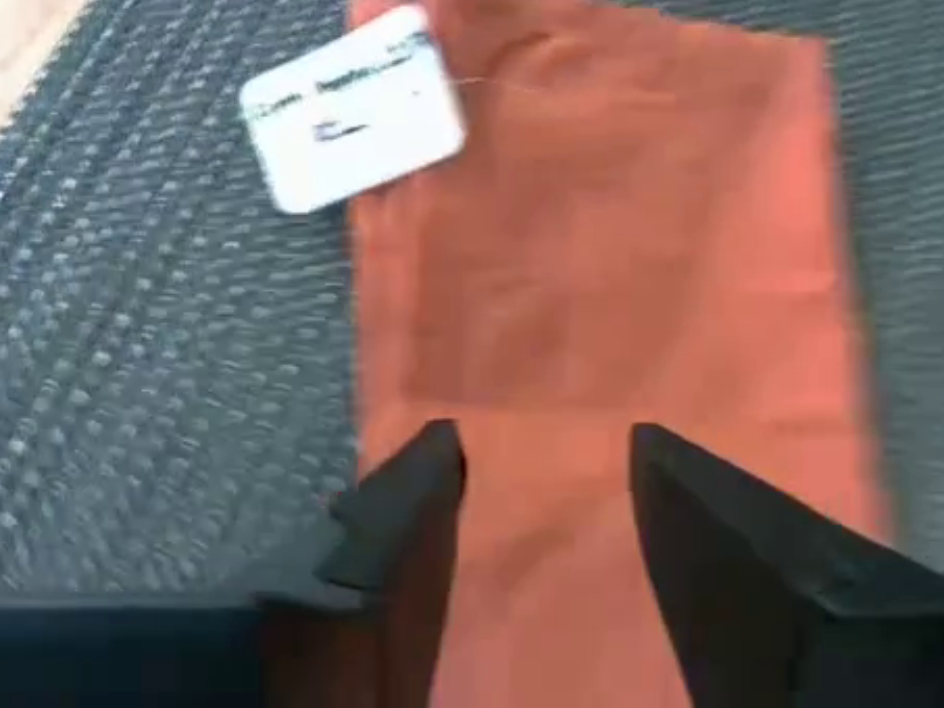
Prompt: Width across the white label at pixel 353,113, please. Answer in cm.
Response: 5

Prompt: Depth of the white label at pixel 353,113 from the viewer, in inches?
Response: 7

